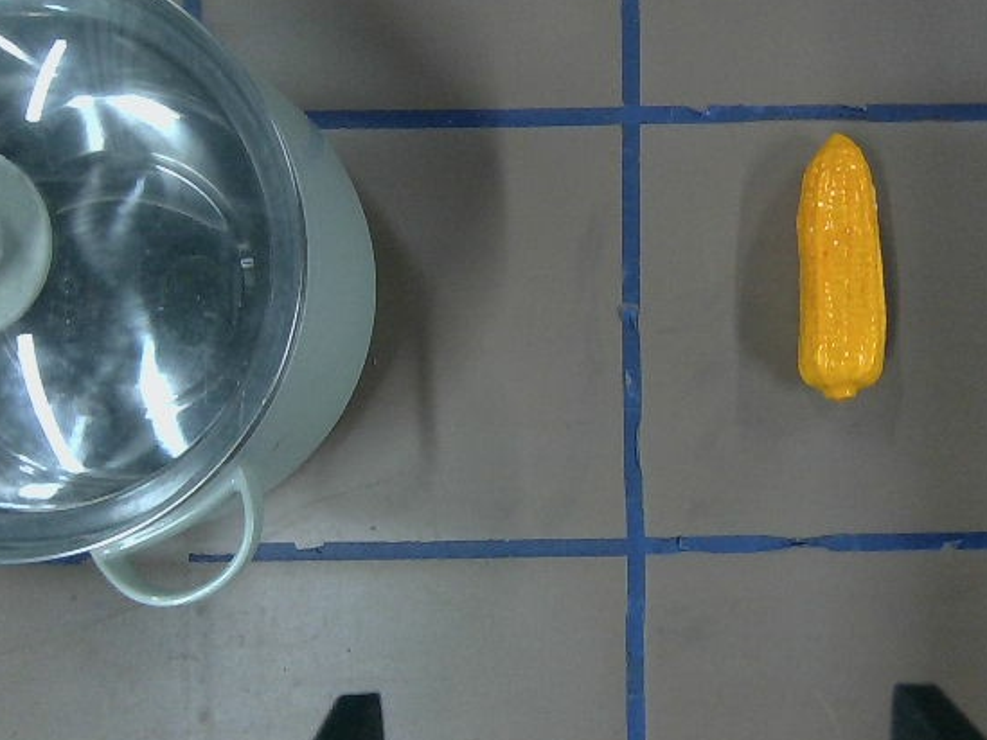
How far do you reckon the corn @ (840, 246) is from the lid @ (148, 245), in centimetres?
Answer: About 34.7 centimetres, straight-line.
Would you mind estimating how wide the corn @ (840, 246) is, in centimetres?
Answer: It's about 4.0 centimetres across.
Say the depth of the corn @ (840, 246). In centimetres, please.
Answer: Around 42.7 centimetres.
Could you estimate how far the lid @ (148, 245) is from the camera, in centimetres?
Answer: It's about 40.8 centimetres away.
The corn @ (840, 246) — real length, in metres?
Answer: I'd say 0.139 metres.
